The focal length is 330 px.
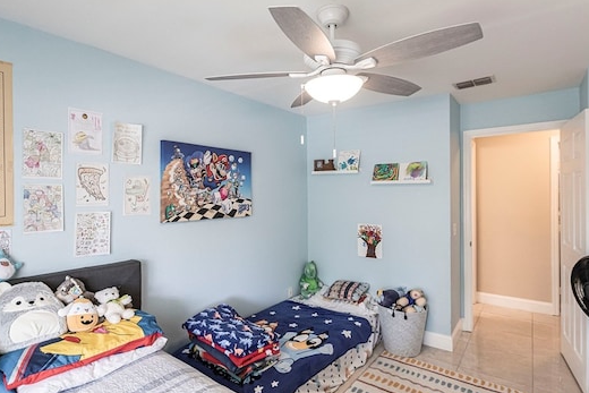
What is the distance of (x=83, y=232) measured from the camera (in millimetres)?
2022

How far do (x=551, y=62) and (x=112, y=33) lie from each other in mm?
2907

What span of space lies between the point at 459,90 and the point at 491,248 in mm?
2496

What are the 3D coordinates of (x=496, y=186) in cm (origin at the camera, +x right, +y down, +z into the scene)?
(264, -13, 430)

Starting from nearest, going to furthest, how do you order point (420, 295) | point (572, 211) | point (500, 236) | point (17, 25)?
1. point (17, 25)
2. point (572, 211)
3. point (420, 295)
4. point (500, 236)

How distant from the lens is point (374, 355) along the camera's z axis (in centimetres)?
306

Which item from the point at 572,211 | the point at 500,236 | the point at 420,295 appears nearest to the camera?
the point at 572,211

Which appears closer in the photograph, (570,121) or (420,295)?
(570,121)

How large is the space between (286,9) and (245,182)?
2094mm

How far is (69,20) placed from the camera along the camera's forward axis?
1.75 meters

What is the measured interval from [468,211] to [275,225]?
205 cm

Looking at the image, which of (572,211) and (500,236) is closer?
(572,211)

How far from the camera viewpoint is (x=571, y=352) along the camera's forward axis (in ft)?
8.87

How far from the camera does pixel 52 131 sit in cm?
189

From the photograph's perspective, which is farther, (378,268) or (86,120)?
(378,268)

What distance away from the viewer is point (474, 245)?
3.99 m

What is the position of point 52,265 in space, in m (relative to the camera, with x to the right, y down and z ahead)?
(-1.40, 0.40, 1.90)

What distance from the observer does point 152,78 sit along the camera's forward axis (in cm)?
237

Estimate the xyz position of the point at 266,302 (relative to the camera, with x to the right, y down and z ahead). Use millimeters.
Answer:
(-288, 1096, 3395)

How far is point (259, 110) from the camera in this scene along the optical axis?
3.26 meters

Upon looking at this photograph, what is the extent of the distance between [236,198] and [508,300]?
376 cm

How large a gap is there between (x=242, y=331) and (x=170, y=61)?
195cm

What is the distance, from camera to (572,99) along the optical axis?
2889 millimetres
